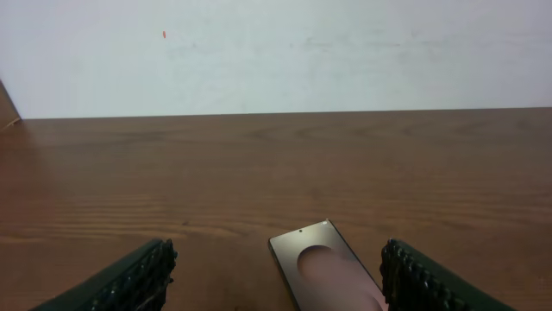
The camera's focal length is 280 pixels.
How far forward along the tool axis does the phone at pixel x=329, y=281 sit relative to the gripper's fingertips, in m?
roughly 0.115 m
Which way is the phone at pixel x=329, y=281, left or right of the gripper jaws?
right
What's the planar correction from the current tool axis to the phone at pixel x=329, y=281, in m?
0.049 m to the right; 0.151 m down
